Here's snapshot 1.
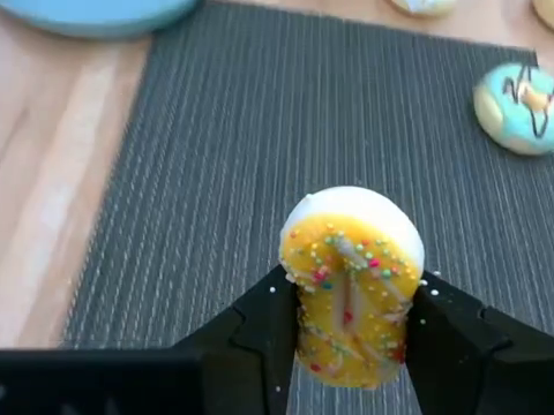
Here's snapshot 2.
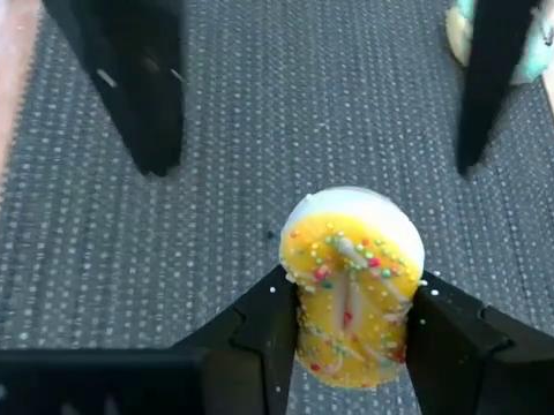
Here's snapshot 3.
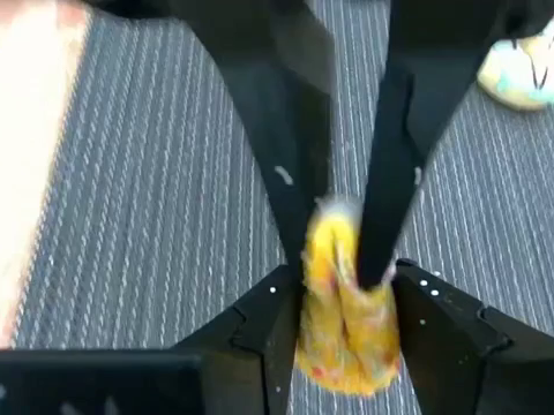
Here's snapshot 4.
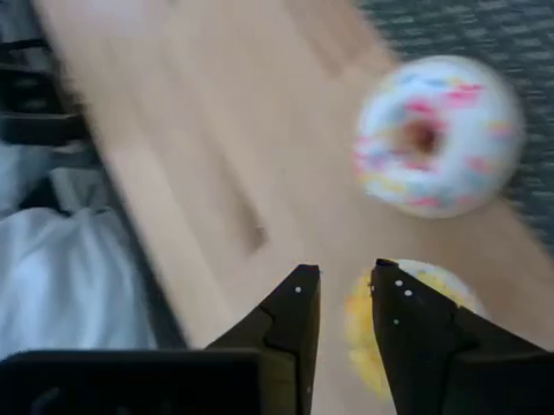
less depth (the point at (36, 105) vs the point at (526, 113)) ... The point at (526, 113)
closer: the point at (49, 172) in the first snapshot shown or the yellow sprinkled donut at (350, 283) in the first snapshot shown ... The yellow sprinkled donut at (350, 283) in the first snapshot shown
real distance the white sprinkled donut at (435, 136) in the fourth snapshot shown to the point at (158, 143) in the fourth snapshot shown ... 16.4 cm
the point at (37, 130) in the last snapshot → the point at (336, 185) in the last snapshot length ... 20.7 cm
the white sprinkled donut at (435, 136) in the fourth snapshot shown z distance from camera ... 11.2 cm
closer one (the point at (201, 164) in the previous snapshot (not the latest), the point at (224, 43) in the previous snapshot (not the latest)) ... The point at (224, 43) in the previous snapshot (not the latest)
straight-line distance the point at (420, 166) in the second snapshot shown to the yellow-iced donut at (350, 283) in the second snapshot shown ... 17.8 cm
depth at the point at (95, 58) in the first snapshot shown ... 29.3 cm
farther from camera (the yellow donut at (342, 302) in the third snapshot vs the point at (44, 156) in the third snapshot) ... The point at (44, 156) in the third snapshot
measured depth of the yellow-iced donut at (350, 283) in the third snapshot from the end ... 8.2 cm
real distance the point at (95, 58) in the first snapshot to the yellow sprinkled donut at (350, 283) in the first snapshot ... 29.2 cm
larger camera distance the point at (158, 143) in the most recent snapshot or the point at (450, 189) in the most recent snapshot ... The point at (158, 143) in the most recent snapshot
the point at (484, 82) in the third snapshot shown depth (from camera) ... 26.6 cm
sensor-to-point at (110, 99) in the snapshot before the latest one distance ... 23.3 cm
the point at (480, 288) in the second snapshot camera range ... 21.3 cm
